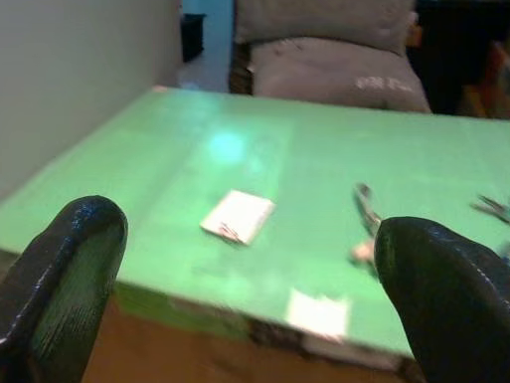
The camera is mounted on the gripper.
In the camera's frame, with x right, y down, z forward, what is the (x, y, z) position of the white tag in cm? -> [8.6, 10.5, 32.8]
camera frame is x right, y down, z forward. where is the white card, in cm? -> [1.9, 3.4, 42.4]
